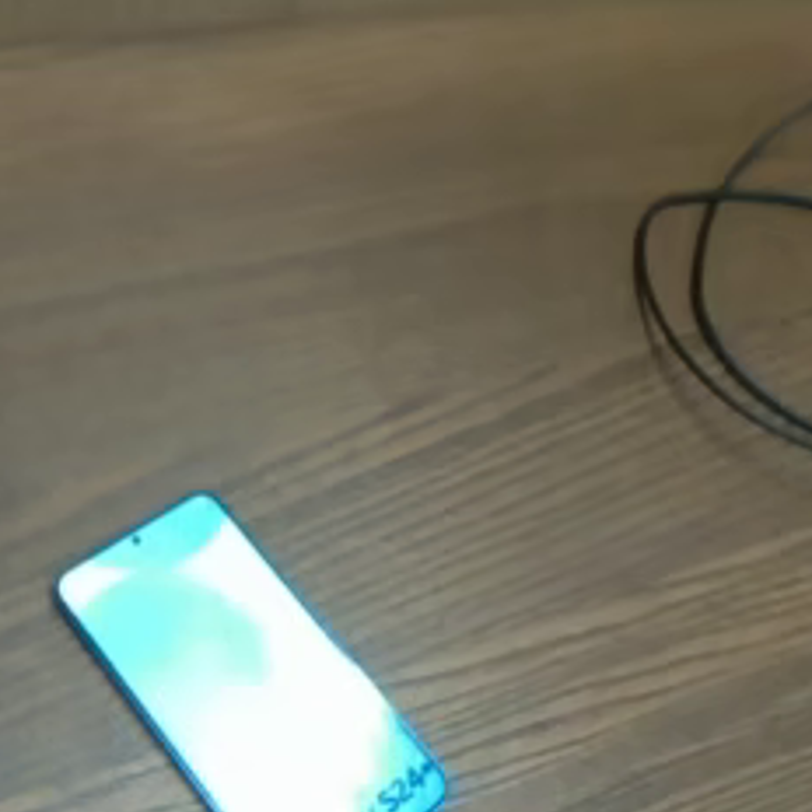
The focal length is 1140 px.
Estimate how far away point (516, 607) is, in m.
0.486
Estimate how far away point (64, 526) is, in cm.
45.4
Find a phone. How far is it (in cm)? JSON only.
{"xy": [316, 775], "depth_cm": 41.9}
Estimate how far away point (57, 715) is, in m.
0.414
